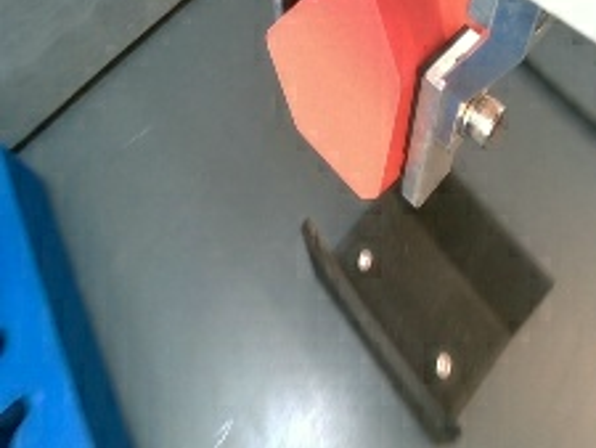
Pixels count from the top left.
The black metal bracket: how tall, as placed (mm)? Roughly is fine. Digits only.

66

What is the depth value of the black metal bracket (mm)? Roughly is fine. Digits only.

294

